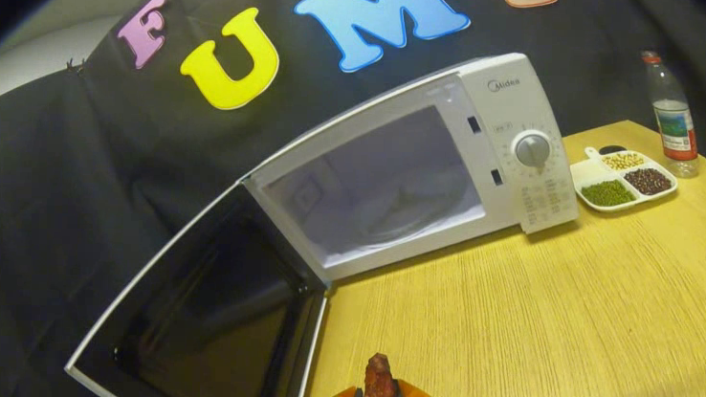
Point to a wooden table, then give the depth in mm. column 598, row 319, 192 mm
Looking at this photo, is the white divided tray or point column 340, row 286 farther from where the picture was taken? point column 340, row 286
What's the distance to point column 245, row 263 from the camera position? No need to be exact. about 332 mm
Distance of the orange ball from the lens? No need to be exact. not visible
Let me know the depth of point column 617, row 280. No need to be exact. about 211 mm
